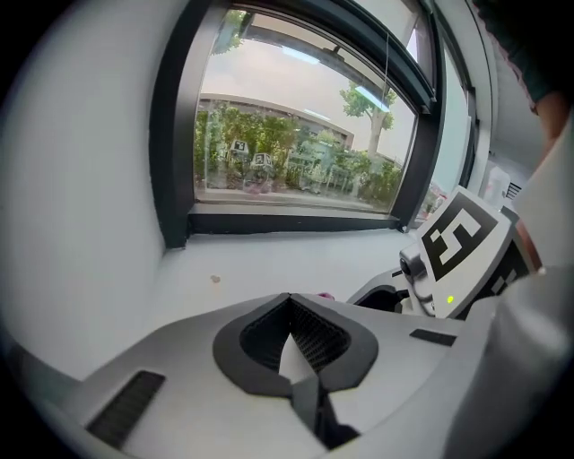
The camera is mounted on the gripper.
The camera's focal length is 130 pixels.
Is the sill at (x=268, y=261) or the bottom rail at (x=295, y=222) the nearer one? Answer: The sill, I think.
Is the spot at (x=356, y=266) or the spot at (x=369, y=251) the nearer one? Answer: The spot at (x=356, y=266), I think.
Is the spot at (x=259, y=271) or the spot at (x=313, y=129) the nearer one? Answer: The spot at (x=259, y=271), I think.
Is the spot at (x=377, y=262) or the spot at (x=408, y=177) the nearer one? Answer: The spot at (x=377, y=262), I think.
Measure how far the bottom rail at (x=295, y=222) and the sill at (x=268, y=261) are from each other. No need to be exact. Answer: 0.14 m or so.
please estimate depth for the spot at (x=213, y=252)
No need to be exact. Answer: It's roughly 0.25 m from the lens.
What's the 3D distance the spot at (x=369, y=251) to the spot at (x=213, y=252)? No need to be exact. Answer: Just about 0.40 m.
So how far is the spot at (x=259, y=271) from the spot at (x=313, y=129)? No need to be exact. Answer: Around 0.41 m, point to point.
